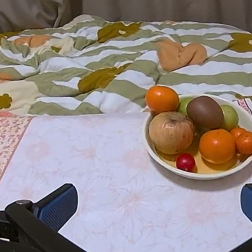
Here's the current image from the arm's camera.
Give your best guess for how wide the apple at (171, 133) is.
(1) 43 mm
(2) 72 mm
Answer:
2
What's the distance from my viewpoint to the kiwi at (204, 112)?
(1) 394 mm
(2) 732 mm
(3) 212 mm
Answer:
1
